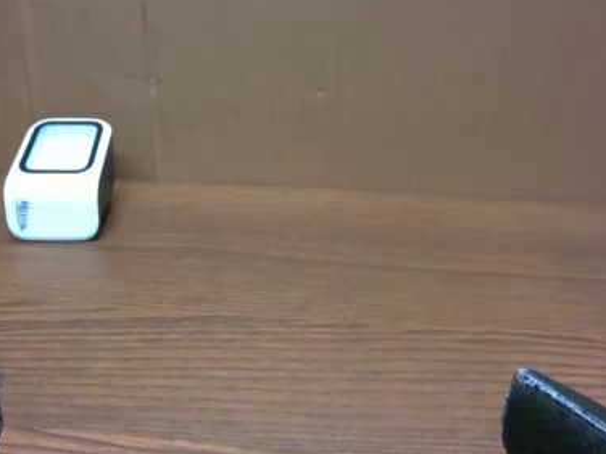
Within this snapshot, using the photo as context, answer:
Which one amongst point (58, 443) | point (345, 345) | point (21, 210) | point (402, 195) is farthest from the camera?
point (402, 195)

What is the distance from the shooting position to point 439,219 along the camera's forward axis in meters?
0.583

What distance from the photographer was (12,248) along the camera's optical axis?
1.545 ft

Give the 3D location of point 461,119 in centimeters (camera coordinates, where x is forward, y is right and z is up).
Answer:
(60.2, 17.6, 12.1)

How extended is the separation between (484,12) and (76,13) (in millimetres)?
434

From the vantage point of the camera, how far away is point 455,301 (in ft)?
1.471

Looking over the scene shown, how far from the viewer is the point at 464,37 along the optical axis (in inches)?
21.99

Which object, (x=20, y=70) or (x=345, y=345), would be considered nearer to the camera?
(x=345, y=345)

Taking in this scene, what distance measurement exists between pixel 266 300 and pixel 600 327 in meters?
0.259

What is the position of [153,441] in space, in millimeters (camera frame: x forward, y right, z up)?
(300, -87, -125)

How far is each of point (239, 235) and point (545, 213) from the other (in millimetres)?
346

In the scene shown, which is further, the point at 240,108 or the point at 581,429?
the point at 240,108

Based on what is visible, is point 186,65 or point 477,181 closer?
point 186,65

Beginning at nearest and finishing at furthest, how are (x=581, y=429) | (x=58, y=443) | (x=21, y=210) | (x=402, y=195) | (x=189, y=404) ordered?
(x=581, y=429)
(x=58, y=443)
(x=189, y=404)
(x=21, y=210)
(x=402, y=195)

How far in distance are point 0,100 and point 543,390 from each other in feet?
2.181

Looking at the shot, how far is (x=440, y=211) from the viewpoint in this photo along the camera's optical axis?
600 millimetres

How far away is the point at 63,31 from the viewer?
1.808ft

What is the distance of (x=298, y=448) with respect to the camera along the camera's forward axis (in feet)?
1.005

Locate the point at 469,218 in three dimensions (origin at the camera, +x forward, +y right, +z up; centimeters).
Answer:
(59.2, 18.0, 1.0)

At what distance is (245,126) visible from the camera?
604 mm

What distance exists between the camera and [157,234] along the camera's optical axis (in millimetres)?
514

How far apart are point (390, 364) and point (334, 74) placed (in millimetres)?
333

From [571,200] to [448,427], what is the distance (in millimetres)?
419
